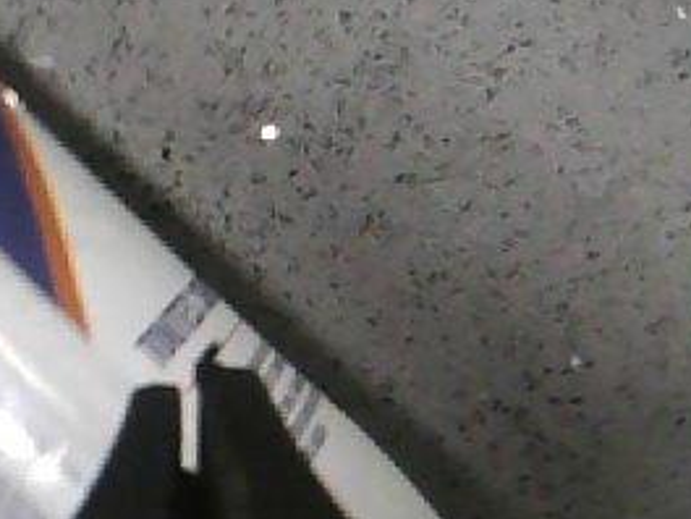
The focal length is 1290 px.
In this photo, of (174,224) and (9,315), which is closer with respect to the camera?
(9,315)

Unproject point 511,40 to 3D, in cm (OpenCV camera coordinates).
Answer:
(3.7, -5.0, 29.6)

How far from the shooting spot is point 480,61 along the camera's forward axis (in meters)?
0.294

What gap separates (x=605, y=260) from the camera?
29.5 cm

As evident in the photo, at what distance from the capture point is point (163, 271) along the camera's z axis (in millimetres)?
219

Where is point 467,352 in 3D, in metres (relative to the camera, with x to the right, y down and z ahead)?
(0.026, 0.020, 0.287)

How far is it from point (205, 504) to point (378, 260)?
19.1 centimetres

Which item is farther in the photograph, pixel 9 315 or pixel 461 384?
pixel 461 384

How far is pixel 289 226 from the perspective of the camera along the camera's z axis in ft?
0.922

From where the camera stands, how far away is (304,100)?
28.4cm

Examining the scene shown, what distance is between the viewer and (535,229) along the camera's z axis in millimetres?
293

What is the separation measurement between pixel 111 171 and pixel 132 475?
186 millimetres

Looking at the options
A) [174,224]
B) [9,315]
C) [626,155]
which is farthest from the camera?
[626,155]

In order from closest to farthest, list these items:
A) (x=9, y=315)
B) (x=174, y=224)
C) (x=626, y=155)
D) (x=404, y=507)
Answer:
(x=9, y=315) < (x=404, y=507) < (x=174, y=224) < (x=626, y=155)

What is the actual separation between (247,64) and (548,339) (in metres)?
0.088

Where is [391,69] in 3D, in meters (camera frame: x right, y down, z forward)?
(0.010, -0.042, 0.289)

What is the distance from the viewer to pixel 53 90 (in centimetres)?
27.3

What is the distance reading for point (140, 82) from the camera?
27.7cm

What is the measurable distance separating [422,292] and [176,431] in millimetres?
186

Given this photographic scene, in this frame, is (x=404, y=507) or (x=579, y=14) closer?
(x=404, y=507)

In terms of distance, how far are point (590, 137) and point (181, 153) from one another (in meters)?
0.092

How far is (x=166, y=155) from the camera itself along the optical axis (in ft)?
0.908

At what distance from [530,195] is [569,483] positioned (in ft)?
0.201
